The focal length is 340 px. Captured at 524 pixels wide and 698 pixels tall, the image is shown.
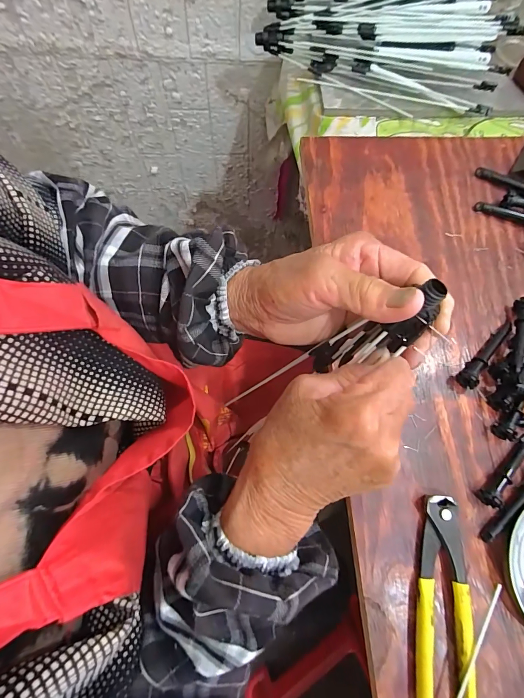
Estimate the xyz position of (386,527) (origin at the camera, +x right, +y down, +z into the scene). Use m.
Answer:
(0.118, 0.169, 0.302)

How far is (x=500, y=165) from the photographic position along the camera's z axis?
1.455 ft

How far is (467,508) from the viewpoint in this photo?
12.22 inches

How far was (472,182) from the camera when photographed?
1.430ft

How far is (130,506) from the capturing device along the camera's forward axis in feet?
0.74

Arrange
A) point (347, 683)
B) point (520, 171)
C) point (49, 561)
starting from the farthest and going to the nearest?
1. point (347, 683)
2. point (520, 171)
3. point (49, 561)

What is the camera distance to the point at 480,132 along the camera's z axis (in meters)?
0.47

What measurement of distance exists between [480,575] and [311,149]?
505mm

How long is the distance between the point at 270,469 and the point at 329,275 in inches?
4.56

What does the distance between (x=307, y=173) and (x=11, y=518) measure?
43.9 cm

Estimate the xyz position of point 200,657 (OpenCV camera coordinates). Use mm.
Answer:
(-34, 172, 178)

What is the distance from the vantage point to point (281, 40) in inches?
18.64

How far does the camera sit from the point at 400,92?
48.7 centimetres

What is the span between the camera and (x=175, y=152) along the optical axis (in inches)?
29.51

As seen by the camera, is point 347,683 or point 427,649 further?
point 347,683

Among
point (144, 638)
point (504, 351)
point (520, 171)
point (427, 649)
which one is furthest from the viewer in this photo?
point (520, 171)

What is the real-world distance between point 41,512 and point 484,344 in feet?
1.37

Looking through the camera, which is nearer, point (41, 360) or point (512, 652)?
point (41, 360)

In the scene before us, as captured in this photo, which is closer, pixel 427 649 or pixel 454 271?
pixel 427 649

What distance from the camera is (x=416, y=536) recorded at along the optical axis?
303 millimetres

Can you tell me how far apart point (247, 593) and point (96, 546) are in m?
0.09

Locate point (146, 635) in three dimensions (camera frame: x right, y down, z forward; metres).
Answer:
(-0.068, 0.169, 0.190)

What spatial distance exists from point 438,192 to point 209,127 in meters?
0.49
